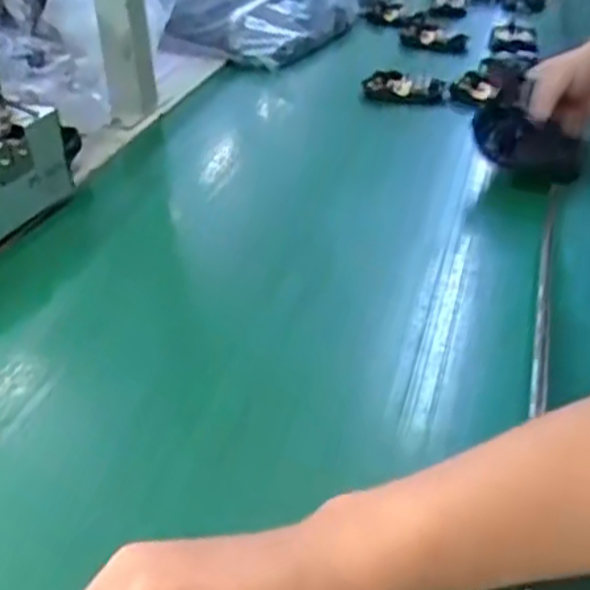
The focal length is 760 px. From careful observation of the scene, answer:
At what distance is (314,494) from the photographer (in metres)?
1.001

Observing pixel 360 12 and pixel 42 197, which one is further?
pixel 360 12

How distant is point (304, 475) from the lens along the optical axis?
995 mm

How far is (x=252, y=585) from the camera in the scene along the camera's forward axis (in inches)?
9.99

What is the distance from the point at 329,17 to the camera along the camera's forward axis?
103.9 cm

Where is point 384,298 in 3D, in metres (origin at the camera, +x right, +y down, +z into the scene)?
(0.108, 0.005, 0.917)

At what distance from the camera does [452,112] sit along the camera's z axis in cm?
79.2

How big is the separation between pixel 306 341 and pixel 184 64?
39.1cm

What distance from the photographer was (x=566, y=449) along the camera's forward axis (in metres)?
0.328

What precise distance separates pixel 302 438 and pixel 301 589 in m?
0.729

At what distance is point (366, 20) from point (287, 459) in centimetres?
63.7

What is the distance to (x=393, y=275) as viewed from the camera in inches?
35.03

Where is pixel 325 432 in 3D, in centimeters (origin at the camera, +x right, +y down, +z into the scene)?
(3.9, 17.8, 99.1)

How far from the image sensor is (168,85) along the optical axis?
97.7 centimetres

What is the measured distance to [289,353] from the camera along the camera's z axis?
96.1 cm

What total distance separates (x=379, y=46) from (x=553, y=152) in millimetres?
427

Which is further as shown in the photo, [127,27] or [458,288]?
[127,27]

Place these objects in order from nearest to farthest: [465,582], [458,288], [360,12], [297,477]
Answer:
1. [465,582]
2. [458,288]
3. [297,477]
4. [360,12]

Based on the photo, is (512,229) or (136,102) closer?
(512,229)

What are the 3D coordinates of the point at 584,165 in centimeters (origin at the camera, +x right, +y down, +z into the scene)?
(25.2, -11.3, 66.3)

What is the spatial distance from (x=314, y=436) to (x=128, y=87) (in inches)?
19.26

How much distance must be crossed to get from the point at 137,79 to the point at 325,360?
412 millimetres

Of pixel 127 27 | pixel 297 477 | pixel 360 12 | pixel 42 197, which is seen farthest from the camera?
pixel 360 12
